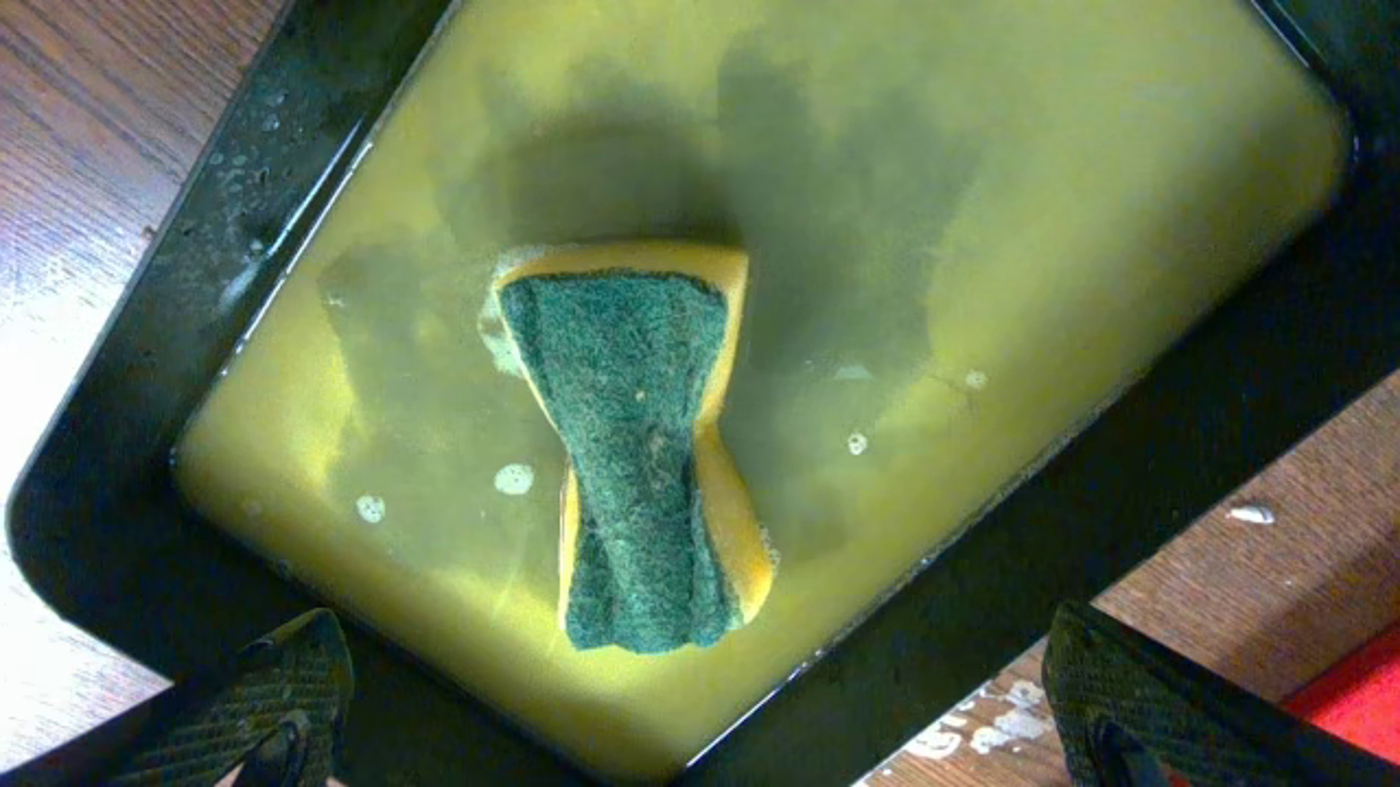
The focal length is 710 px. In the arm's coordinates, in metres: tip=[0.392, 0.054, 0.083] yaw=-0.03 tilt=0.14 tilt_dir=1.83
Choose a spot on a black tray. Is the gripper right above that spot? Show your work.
Black tray: at (138, 571)
Going straight down, the gripper lands at: (708, 465)
Error right in the picture: about -0.139 m
Error up in the picture: about -0.034 m
Picture right, in the arm's axes = (cos(yaw), sin(yaw)) = (cos(-0.03), sin(-0.03)) = (1.000, -0.030)
Picture up, in the arm's axes = (-sin(yaw), cos(yaw)) = (0.030, 1.000)
Move = error right * picture right + error up * picture up = -0.139 * (1.000, -0.030) + (-0.034) * (0.030, 1.000) = (-0.140, -0.030) m
Target = tip + move = (0.392, 0.054) + (-0.140, -0.030) = (0.252, 0.024) m
Length of the move = sqrt((-0.140)^2 + (-0.030)^2) = 0.143 m
Lined up (within 0.02 m)? 0.143 >= 0.02, so no
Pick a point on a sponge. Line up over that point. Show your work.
Sponge: at (620, 309)
Going straight down, the gripper lands at: (708, 465)
Error right in the picture: about -0.017 m
Error up in the picture: about 0.035 m
Picture right, in the arm's axes = (cos(yaw), sin(yaw)) = (cos(-0.03), sin(-0.03)) = (1.000, -0.030)
Picture up, in the arm's axes = (-sin(yaw), cos(yaw)) = (0.030, 1.000)
Move = error right * picture right + error up * picture up = -0.017 * (1.000, -0.030) + 0.035 * (0.030, 1.000) = (-0.016, 0.036) m
Target = tip + move = (0.392, 0.054) + (-0.016, 0.036) = (0.376, 0.090) m
Length of the move = sqrt((-0.016)^2 + 0.036^2) = 0.039 m
Lined up already (within 0.02 m)? 0.039 >= 0.02, so no
